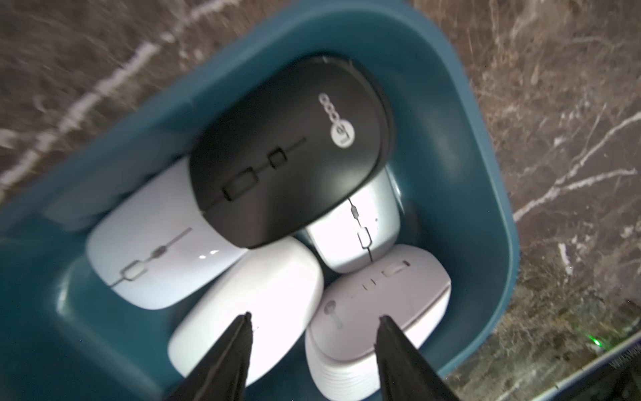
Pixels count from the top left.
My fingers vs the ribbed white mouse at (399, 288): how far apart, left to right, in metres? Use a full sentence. In the left-right direction, the ribbed white mouse at (399, 288) is displaced from the claw by 0.048 m to the right.
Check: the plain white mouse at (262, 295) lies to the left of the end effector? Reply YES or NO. YES.
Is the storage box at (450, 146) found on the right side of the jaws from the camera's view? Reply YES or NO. YES.
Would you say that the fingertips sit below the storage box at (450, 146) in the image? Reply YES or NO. YES.
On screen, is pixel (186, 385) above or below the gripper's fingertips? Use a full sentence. Pixel (186, 385) appears below the gripper's fingertips in the shot.
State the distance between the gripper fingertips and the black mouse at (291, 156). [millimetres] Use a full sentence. The black mouse at (291, 156) is located 67 mm from the end effector's fingertips.
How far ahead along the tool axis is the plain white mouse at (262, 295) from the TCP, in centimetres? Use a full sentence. Looking down the gripper's axis, the fingertips are behind the plain white mouse at (262, 295) by 2.6 cm.
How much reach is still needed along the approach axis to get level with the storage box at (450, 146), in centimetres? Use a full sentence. The forward offset of the storage box at (450, 146) from the gripper's fingertips along the tool axis is 3.8 cm.
